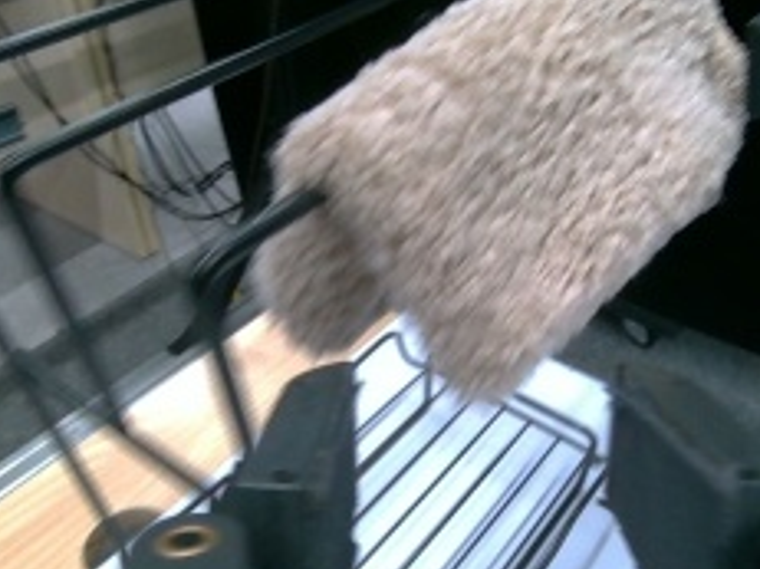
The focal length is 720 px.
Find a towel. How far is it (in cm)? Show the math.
Pixel: (505, 182)
Edges: (409, 42), (604, 302)
Size in pixels = √((604 - 409)² + (302 - 42)²) = 325 px
True size ≈ 6.0 cm
Depth = focal length × true size / size in pixels = 720 × 6.0 / 325 = 13.3 cm
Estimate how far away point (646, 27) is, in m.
0.15
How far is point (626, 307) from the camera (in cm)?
139.9
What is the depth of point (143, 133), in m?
1.56
